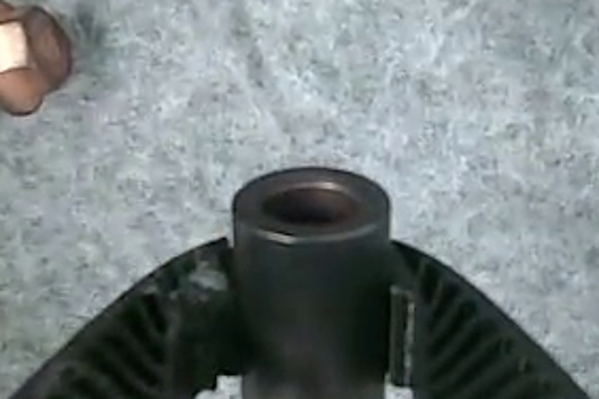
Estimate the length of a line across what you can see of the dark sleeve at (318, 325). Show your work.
Physical size ≈ 1.9 cm
Opposite edges: (243, 325), (389, 325)
Size in pixels = 389 − 243 = 146 px
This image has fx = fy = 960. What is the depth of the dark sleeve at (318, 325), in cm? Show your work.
Distance = focal length × physical size ÷ size in pixels = 960 × 1.9 ÷ 146 = 12.5 cm
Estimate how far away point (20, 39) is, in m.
0.158
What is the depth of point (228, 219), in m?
0.181
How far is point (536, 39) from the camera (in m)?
0.168
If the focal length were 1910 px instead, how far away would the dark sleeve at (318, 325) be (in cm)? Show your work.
Distance = focal length × physical size ÷ size in pixels = 1910 × 1.9 ÷ 146 = 24.9 cm
